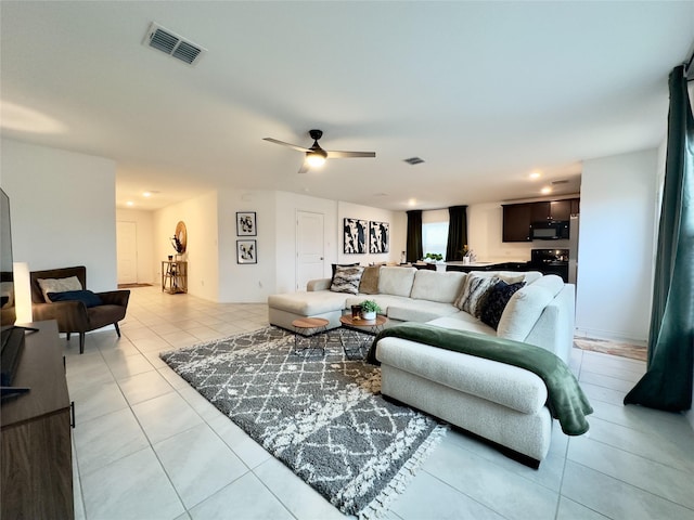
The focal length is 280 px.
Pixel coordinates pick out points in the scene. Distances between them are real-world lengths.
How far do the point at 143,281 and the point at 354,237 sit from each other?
7043 mm

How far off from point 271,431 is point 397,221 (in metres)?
8.56

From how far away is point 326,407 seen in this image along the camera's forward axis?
2.09 metres

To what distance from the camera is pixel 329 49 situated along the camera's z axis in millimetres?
1809

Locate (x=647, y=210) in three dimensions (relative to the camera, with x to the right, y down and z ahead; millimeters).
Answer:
(3790, -621, 3574)

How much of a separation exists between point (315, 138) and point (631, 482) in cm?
347

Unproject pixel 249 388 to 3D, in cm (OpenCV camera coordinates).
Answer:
(-82, 108, 238)

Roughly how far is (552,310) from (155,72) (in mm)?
3434

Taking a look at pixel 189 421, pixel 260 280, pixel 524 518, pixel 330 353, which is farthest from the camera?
pixel 260 280

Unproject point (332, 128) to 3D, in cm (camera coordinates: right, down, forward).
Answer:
(-15, -138, 297)

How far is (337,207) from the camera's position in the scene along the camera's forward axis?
7.66 meters

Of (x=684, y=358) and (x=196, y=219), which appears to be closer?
(x=684, y=358)

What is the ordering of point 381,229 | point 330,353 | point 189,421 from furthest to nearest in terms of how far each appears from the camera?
point 381,229 → point 330,353 → point 189,421

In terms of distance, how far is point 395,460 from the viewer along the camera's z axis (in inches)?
62.3

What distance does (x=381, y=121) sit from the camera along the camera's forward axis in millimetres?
2844

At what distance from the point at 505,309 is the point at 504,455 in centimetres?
107

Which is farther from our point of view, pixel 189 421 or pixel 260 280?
pixel 260 280

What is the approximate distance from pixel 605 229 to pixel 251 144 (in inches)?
188

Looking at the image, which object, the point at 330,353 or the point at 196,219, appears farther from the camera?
the point at 196,219

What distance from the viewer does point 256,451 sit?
1.69m

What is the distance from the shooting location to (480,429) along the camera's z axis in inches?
67.4

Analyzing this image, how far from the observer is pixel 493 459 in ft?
5.31

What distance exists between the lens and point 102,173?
13.3ft
